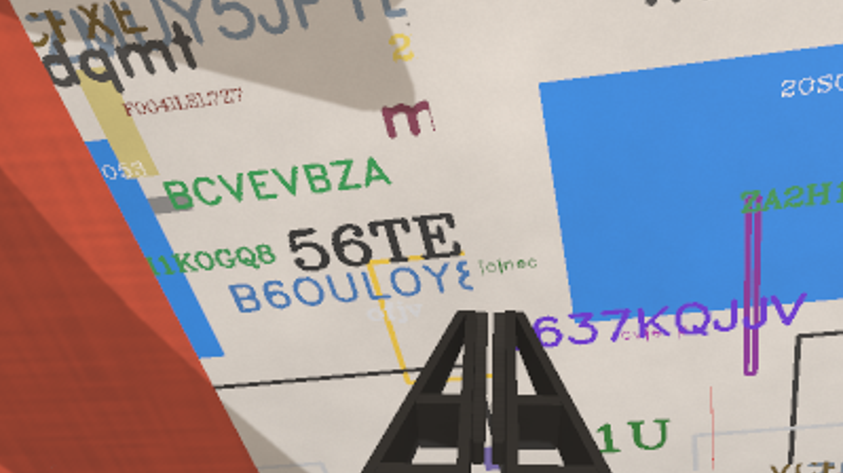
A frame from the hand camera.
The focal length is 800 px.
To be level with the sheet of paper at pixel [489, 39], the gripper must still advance 5.8 centimetres.
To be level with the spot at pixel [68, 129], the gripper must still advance 6.3 centimetres.
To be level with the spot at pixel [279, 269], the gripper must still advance 5.7 centimetres.
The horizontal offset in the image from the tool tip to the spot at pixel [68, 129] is 11.0 centimetres left.
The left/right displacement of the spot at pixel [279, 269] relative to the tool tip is 6.1 centimetres left.
